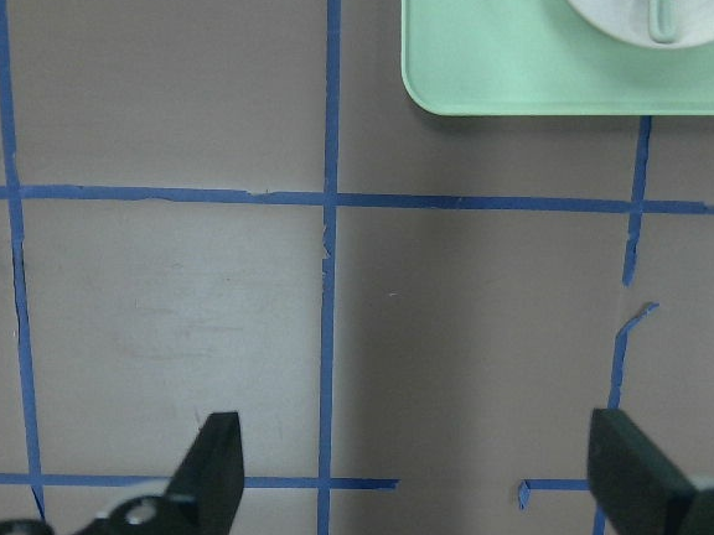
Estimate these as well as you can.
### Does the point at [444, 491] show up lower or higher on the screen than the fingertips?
lower

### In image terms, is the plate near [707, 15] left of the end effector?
no

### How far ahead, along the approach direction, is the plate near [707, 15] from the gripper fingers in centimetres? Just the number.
30.3

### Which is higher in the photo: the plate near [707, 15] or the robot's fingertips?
the plate near [707, 15]

